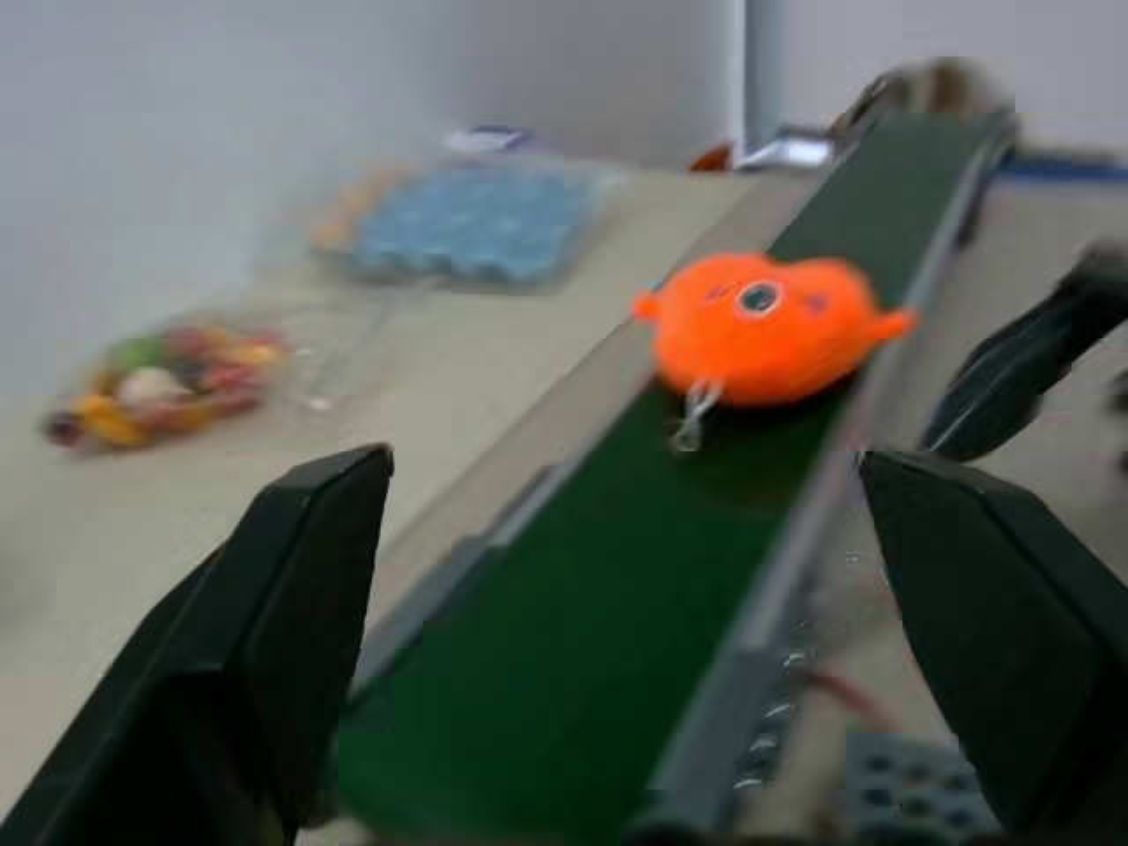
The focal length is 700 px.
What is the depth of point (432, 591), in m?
0.221
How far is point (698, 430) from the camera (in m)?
0.259
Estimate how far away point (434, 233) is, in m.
0.580
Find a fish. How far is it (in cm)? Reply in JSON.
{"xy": [762, 330], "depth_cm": 24.6}
